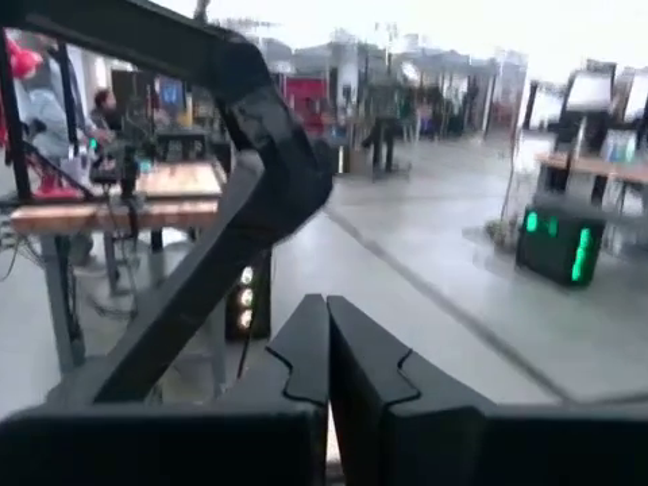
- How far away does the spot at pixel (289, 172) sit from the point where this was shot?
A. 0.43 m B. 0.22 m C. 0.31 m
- C. 0.31 m
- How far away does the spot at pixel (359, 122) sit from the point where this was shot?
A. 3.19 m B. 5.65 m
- B. 5.65 m
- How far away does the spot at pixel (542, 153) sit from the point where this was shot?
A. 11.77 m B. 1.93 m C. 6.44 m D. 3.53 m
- D. 3.53 m
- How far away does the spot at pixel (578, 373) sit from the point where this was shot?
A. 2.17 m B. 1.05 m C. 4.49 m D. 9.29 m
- A. 2.17 m
